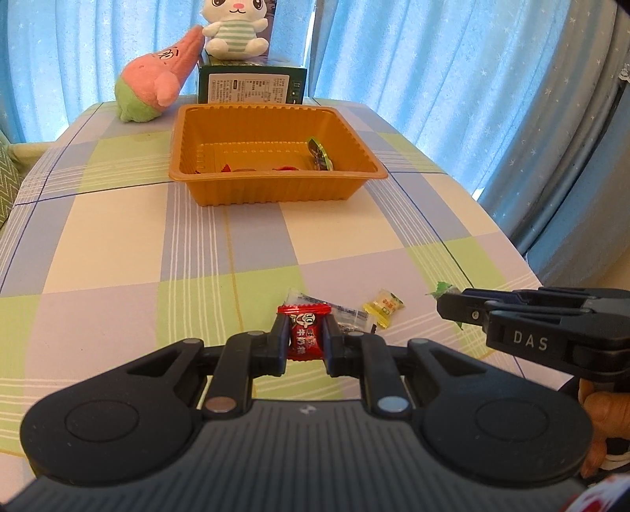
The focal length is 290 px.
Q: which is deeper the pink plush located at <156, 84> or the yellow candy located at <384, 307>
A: the pink plush
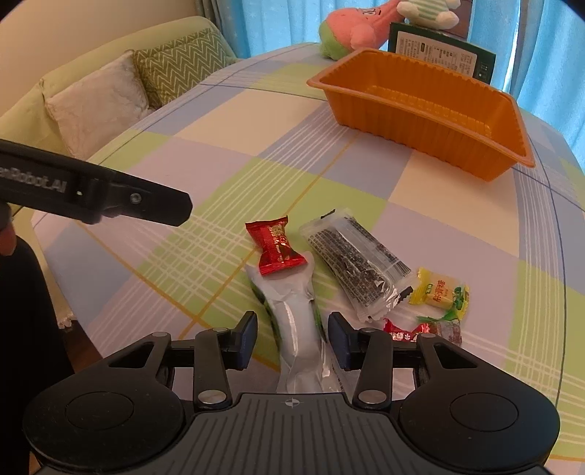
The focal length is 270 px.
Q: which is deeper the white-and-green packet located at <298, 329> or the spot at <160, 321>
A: the spot at <160, 321>
